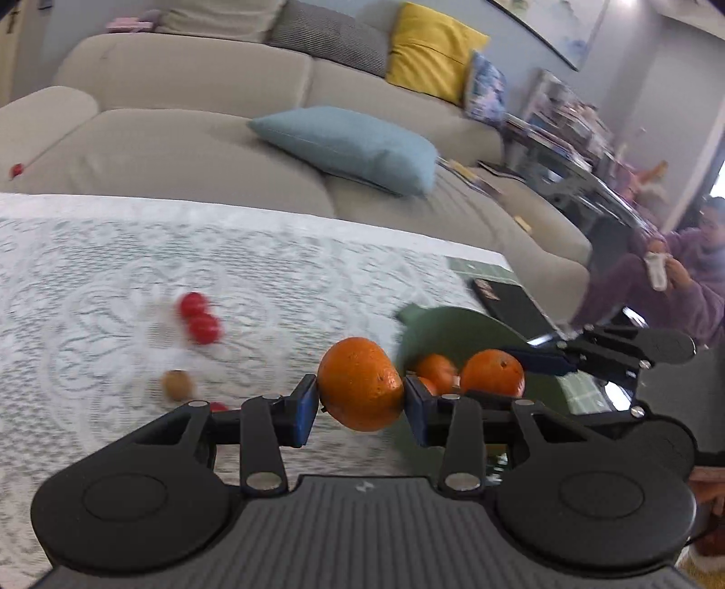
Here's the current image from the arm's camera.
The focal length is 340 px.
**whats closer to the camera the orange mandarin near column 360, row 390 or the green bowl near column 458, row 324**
The orange mandarin

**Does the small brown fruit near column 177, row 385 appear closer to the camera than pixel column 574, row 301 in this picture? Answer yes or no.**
Yes

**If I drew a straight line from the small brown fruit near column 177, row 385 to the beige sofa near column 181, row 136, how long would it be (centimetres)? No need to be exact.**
About 65 centimeters

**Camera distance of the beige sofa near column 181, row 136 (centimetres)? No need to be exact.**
About 62 centimeters

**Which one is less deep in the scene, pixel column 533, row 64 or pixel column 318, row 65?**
Pixel column 318, row 65

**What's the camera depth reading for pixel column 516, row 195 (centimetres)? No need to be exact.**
About 120 centimeters

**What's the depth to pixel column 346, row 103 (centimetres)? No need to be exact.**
About 110 centimeters

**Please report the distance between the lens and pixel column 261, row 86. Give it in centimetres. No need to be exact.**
About 95 centimeters

